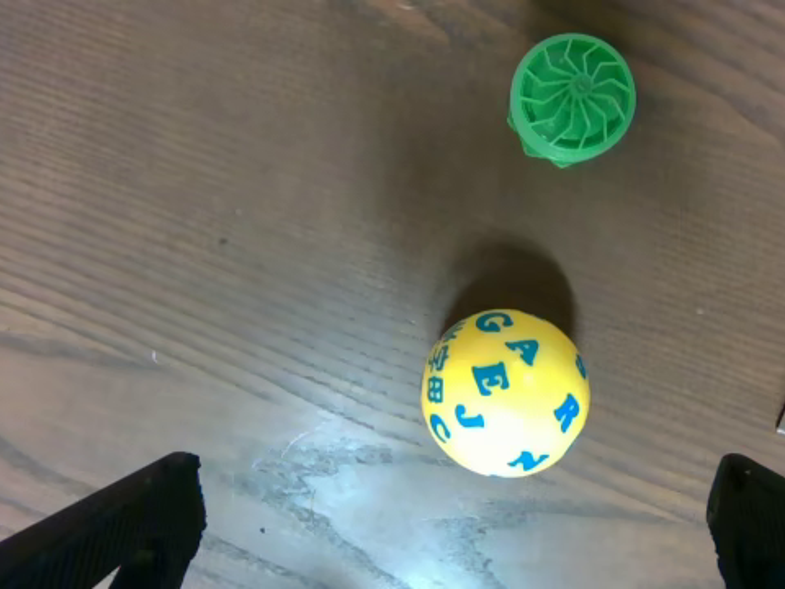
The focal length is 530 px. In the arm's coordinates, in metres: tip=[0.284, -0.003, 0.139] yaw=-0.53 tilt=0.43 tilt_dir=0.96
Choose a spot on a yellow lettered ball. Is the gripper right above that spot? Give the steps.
Yellow lettered ball: at (506, 393)
Going straight down, the gripper lands at: (435, 380)
Gap right in the image ≈ 0.024 m
Gap up in the image ≈ -0.002 m
Image right, in the arm's axes = (cos(yaw), sin(yaw)) = (cos(-0.53), sin(-0.53)) = (0.863, -0.506)
Image up, in the arm's axes = (-sin(yaw), cos(yaw)) = (0.506, 0.863)
Move = gap right × image right + gap up × image up = 0.024 × (0.863, -0.506) + (-0.002) × (0.506, 0.863) = (0.020, -0.014) m
Target = tip + move = (0.284, -0.003) + (0.020, -0.014) = (0.304, -0.017) m
Length of the move = √(0.020² + (-0.014)²) = 0.024 m
Lined up (within 0.02 m)? 0.024 ≥ 0.02, so no
